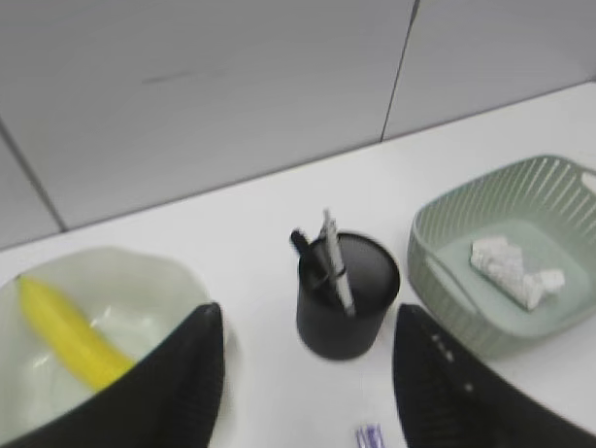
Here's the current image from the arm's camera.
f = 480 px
**Question:** Can you estimate how far the spot at column 570, row 30 is from the pen holder seen at column 338, row 331?
**Answer:** around 535 mm

**Question:** how far away is the pen holder seen at column 338, row 331 from the camera in this shot
**Answer:** around 369 mm

**Question:** Camera distance of the spot at column 33, row 59?
**Answer:** around 358 mm

**Question:** What distance separates the spot at column 105, row 423 from the camera?
**Answer:** around 70 mm

**Question:** Which object, the spot at column 413, row 397 or the spot at column 314, row 202, has more distance to the camera?
**Answer:** the spot at column 314, row 202

**Question:** What's the depth to the spot at column 99, row 158?
**Answer:** around 451 mm

**Question:** Give the depth of the spot at column 570, row 30 relative to the camera.
**Answer:** around 626 mm

**Question:** In this image, is the spot at column 420, row 411 over 51 mm away from the camera?
**Answer:** yes

